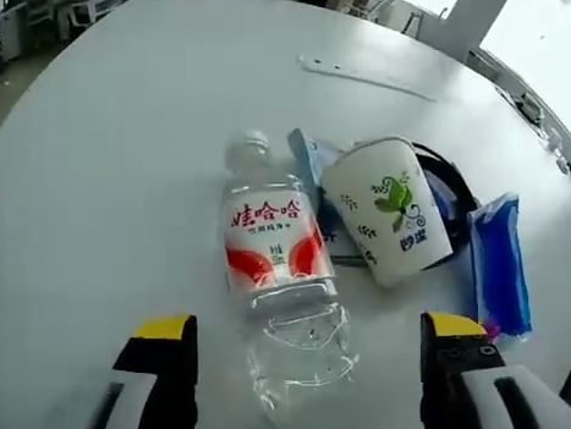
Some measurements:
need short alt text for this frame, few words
Gripper over assorted items on a table

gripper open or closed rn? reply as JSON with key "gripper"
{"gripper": "open"}

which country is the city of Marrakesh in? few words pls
It's in Morocco

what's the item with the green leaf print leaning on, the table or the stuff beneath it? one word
stuff

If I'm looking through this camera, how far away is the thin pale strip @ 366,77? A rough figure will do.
38 cm

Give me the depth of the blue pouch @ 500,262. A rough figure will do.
16 cm

